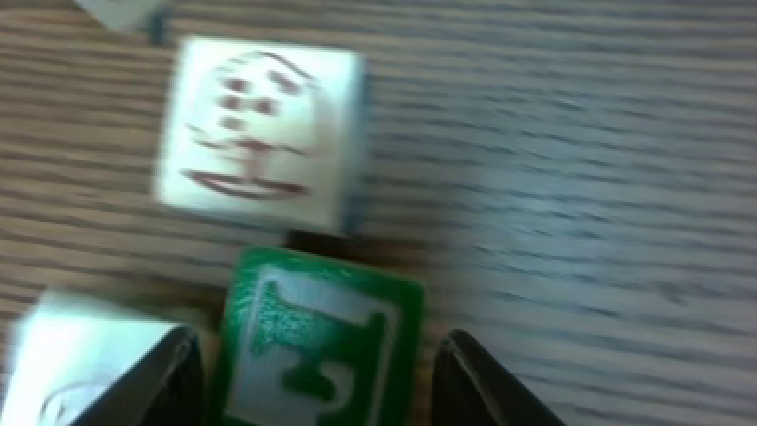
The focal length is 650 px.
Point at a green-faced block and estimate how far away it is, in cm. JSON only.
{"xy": [324, 316], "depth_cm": 9.7}
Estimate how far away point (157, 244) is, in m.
0.134
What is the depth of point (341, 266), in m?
0.099
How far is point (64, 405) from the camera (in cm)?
9.5
